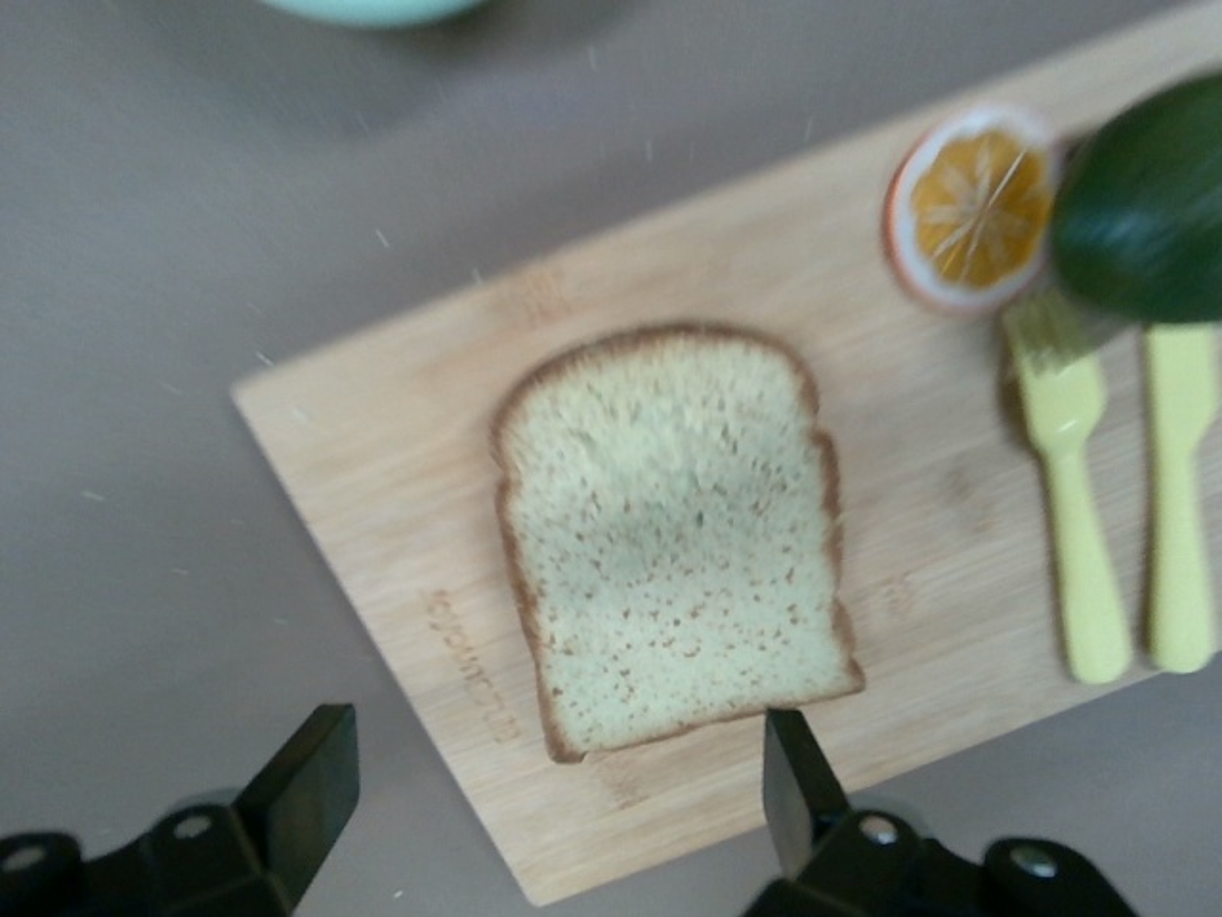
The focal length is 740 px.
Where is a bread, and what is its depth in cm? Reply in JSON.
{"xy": [669, 511], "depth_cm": 24.3}
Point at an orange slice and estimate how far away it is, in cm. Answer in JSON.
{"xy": [969, 199], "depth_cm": 22.5}
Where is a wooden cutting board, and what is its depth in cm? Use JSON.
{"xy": [371, 428], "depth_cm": 23.3}
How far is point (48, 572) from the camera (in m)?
0.25
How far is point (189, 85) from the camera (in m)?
0.21
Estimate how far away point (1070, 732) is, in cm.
31.3
